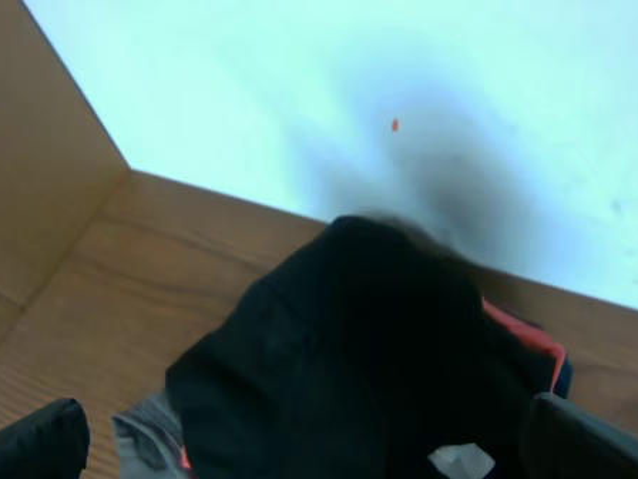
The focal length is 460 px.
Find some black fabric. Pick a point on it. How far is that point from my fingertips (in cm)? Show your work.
Where the fingertips would meet: pixel (301, 421), depth ~ 9.5 cm
Black fabric: pixel (356, 371), depth ~ 29.1 cm
Forward = object depth - fingertip depth = 29.1 - 9.5 = 19.6 cm
Right of the fingertips ~ 3.3 cm
Down from the fingertips ~ 3.8 cm
Straight-line distance = sqrt(forward**2 + right**2 + down**2) = sqrt(19.6**2 + 3.3**2 + 3.8**2) = 20.2 cm
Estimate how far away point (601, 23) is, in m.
0.257
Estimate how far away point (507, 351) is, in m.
0.314
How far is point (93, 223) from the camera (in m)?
0.579
